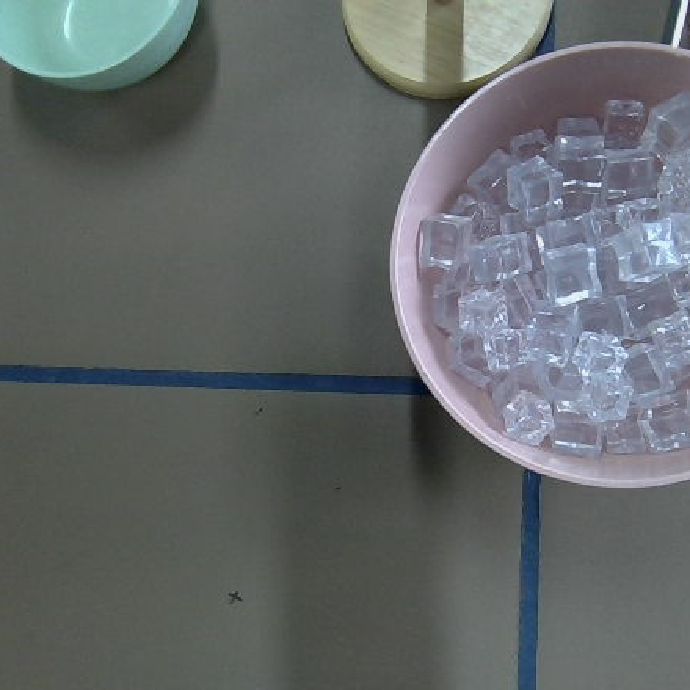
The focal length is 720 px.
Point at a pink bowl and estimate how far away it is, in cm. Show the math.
Pixel: (570, 82)
Endpoints: (623, 43), (623, 486)
Apparent size = 486 − 43 = 443 px
Physical size ≈ 20.4 cm
Depth = focal length × physical size / apparent size = 720 × 20.4 / 443 = 33.2 cm
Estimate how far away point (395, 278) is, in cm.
33.4
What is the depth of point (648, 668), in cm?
39.3
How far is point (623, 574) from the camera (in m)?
0.400
